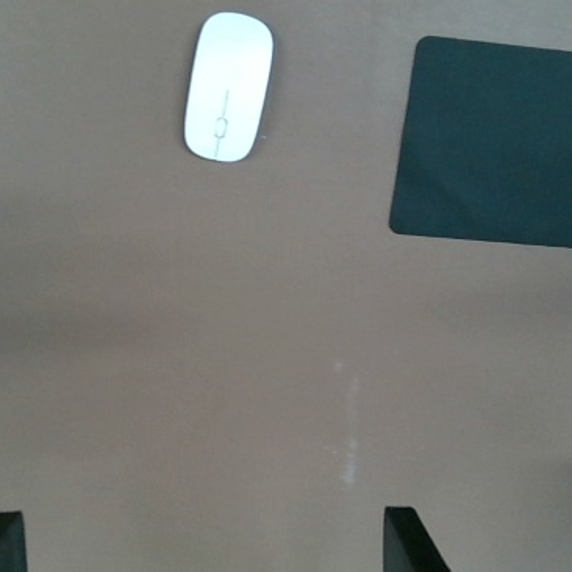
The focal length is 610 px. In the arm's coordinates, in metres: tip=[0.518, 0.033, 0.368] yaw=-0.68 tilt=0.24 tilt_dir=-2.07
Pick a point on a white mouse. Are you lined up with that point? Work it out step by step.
White mouse: at (232, 66)
Spot straight below the gripper: (213, 223)
Offset right in the picture ≈ 0.018 m
Offset up in the picture ≈ 0.127 m
Picture right, in the arm's axes = (cos(yaw), sin(yaw)) = (cos(-0.68), sin(-0.68)) = (0.778, -0.629)
Picture up, in the arm's axes = (-sin(yaw), cos(yaw)) = (0.629, 0.778)
Move = offset right × picture right + offset up × picture up = 0.018 × (0.778, -0.629) + 0.127 × (0.629, 0.778) = (0.094, 0.087) m
New position = tip + move = (0.518, 0.033) + (0.094, 0.087) = (0.612, 0.120) m
Length of the move = √(0.094² + 0.087²) = 0.128 m
Lined up (within 0.02 m)? 0.128 ≥ 0.02, so no
